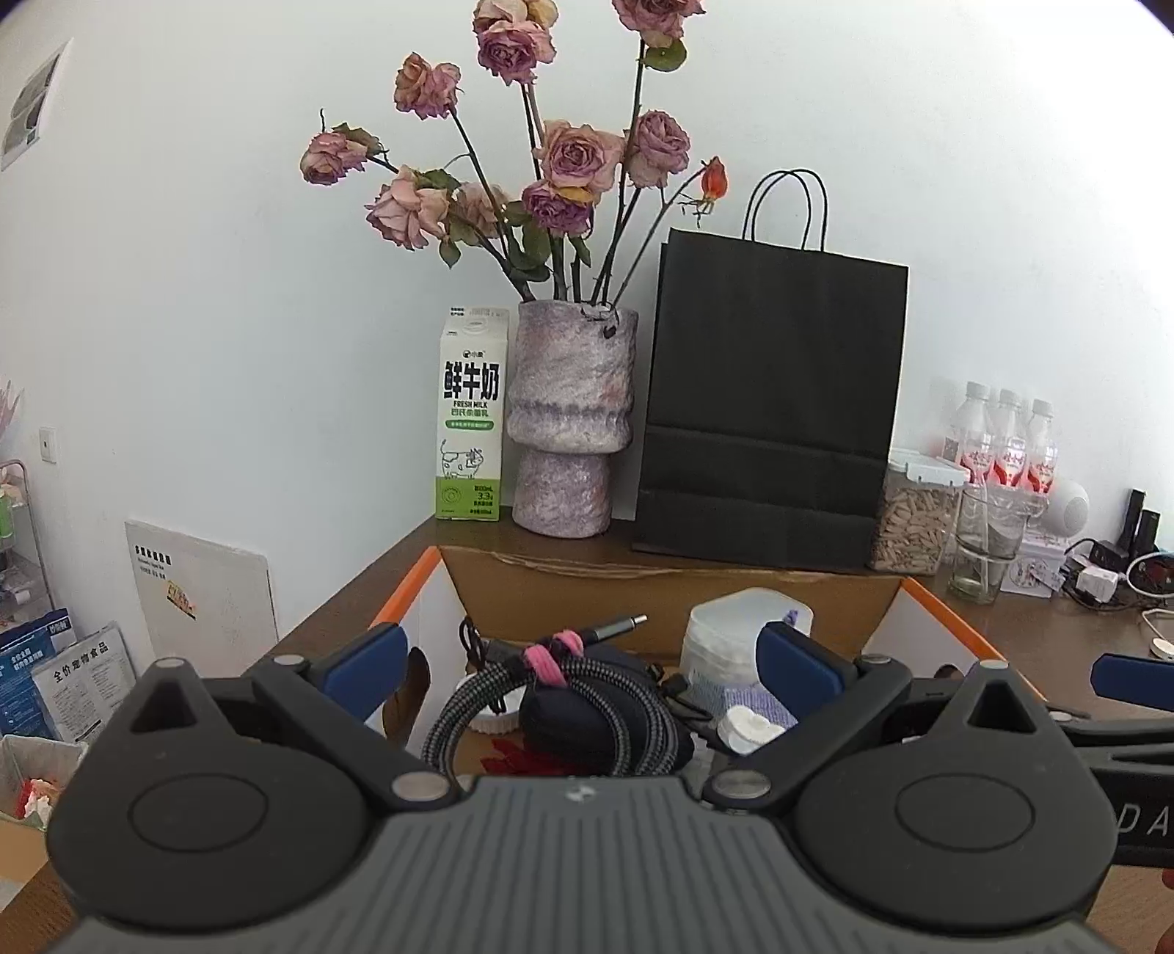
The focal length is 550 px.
Query: Given a maximum jaw aperture of 4 inches, is the milk carton at [470, 425] too wide to be grasped between the jaws? Yes or no?
Result: No
Query: Horizontal direction for moving the milk carton at [470, 425] to the white container at [923, 488]? (left/right)
Result: Right
Query: Which way along the image's horizontal axis does the black paper bag at [776, 352] need to go to meet the milk carton at [470, 425]? Reply with left or right.
Result: Left
